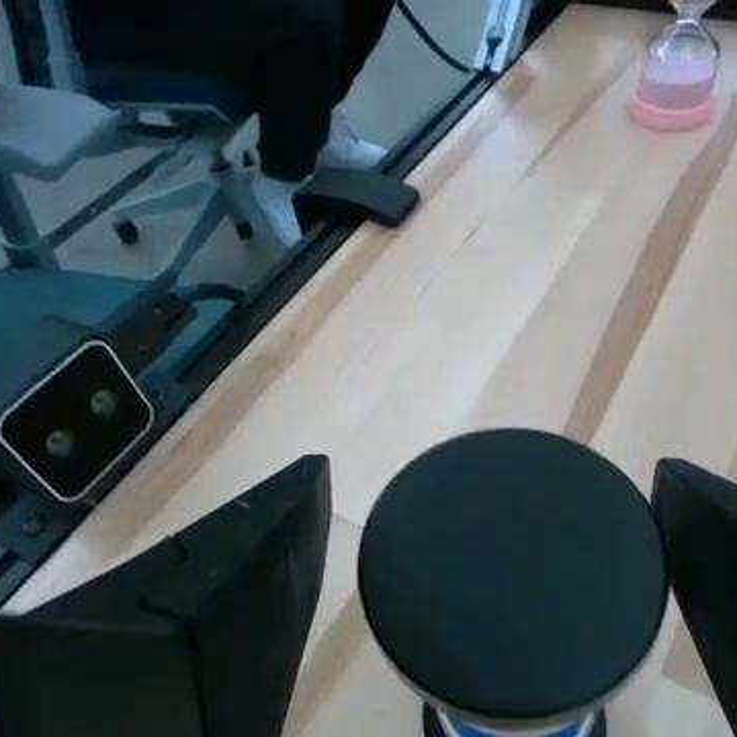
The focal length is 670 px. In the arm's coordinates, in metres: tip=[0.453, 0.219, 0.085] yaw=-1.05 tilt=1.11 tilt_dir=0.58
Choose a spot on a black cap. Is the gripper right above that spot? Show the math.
Black cap: pixel (514, 578)
Where the gripper would land: (495, 483)
Gap right in the picture ≈ 0.002 m
Gap up in the picture ≈ -0.021 m
Picture right, in the arm's axes = (cos(yaw), sin(yaw)) = (cos(-1.05), sin(-1.05)) = (0.498, -0.867)
Picture up, in the arm's axes = (-sin(yaw), cos(yaw)) = (0.867, 0.498)
Move = gap right · picture right + gap up · picture up = 0.002 · (0.498, -0.867) + (-0.021) · (0.867, 0.498) = (-0.017, -0.012) m
Goal = tip + move = (0.453, 0.219) + (-0.017, -0.012) = (0.436, 0.207) m
Distance to move = √((-0.017)² + (-0.012)²) = 0.021 m
Lined up (within 0.02 m)? 0.021 ≥ 0.02, so no
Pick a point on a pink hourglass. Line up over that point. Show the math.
Pink hourglass: pixel (678, 66)
Where the gripper would land: (495, 483)
Gap right in the picture ≈ 0.106 m
Gap up in the picture ≈ 0.277 m
Picture right, in the arm's axes = (cos(yaw), sin(yaw)) = (cos(-1.05), sin(-1.05)) = (0.498, -0.867)
Picture up, in the arm's axes = (-sin(yaw), cos(yaw)) = (0.867, 0.498)
Move = gap right · picture right + gap up · picture up = 0.106 · (0.498, -0.867) + 0.277 · (0.867, 0.498) = (0.293, 0.046) m
Goal = tip + move = (0.453, 0.219) + (0.293, 0.046) = (0.746, 0.265) m
Distance to move = √(0.293² + 0.046²) = 0.297 m
Lined up before moving (within 0.02 m)? 0.297 ≥ 0.02, so no
